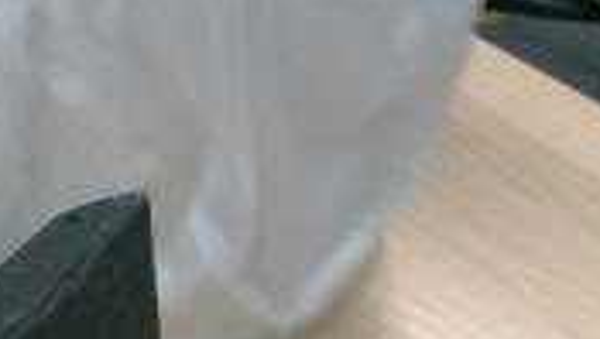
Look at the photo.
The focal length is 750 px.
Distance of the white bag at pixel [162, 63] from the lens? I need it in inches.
Around 8.5 in.
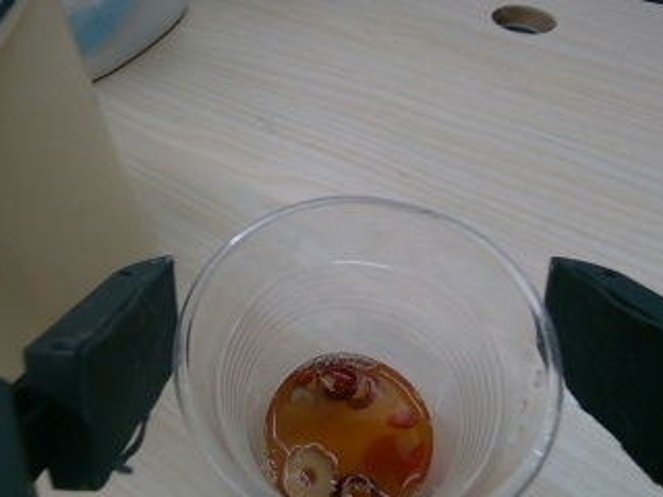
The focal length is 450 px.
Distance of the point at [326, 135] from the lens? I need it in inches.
Around 10.6 in.
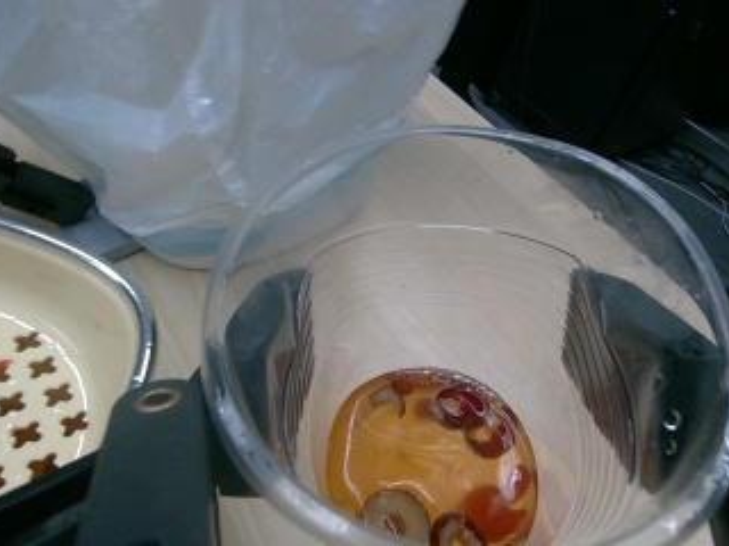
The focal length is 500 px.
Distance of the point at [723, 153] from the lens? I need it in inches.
Around 74.5 in.
